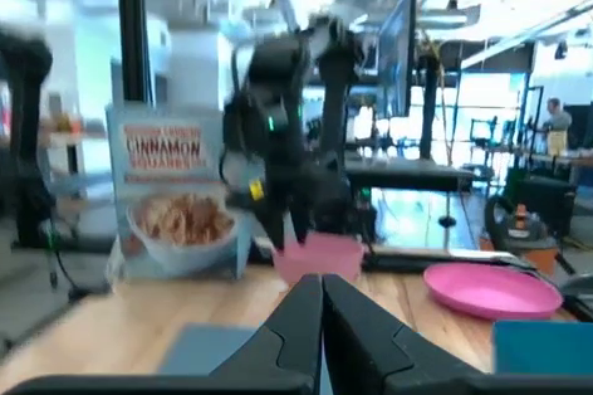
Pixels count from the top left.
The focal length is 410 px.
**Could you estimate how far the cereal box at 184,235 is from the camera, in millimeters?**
Roughly 666 mm from the viewpoint.

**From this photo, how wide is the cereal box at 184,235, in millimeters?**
That'd be about 175 mm.

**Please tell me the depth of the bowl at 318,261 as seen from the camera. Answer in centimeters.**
65.3 cm, roughly.

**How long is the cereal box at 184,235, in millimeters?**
close to 265 mm

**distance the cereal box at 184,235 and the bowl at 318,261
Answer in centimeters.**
Somewhere around 22.2 cm.

